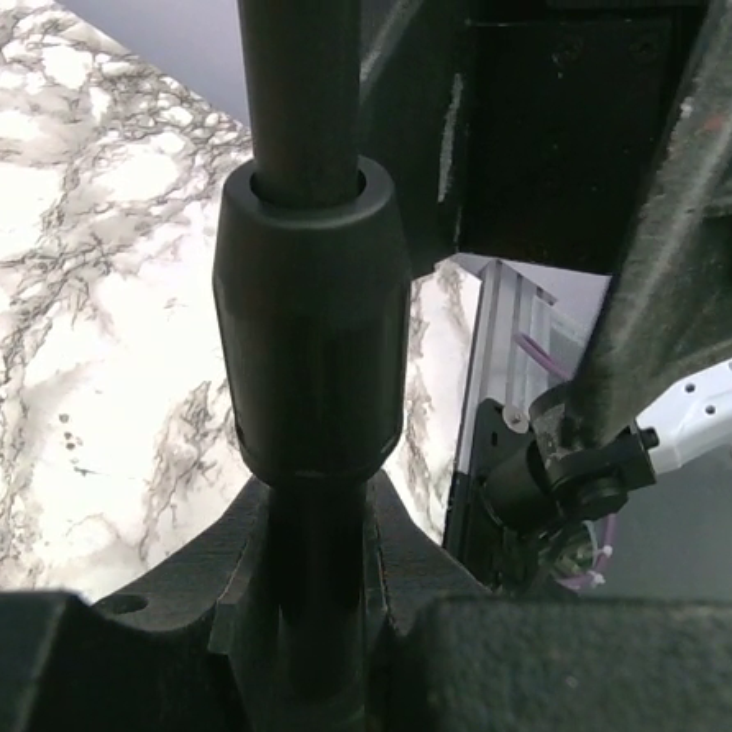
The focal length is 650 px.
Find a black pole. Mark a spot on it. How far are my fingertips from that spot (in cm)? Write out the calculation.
Where the fingertips would meet: pixel (324, 483), depth ≈ 14.9 cm
Black pole: pixel (299, 41), depth ≈ 5.8 cm
Forward = object depth - fingertip depth = 5.8 - 14.9 = -9.1 cm
Right of the fingertips ≈ 0.2 cm
Down from the fingertips ≈ -5.2 cm
Total distance = √(forward² + right² + down²) = √((-9.1)² + 0.2² + (-5.2)²) = 10.5 cm
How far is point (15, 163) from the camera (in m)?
0.462
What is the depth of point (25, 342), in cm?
39.8
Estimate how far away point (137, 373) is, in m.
0.427
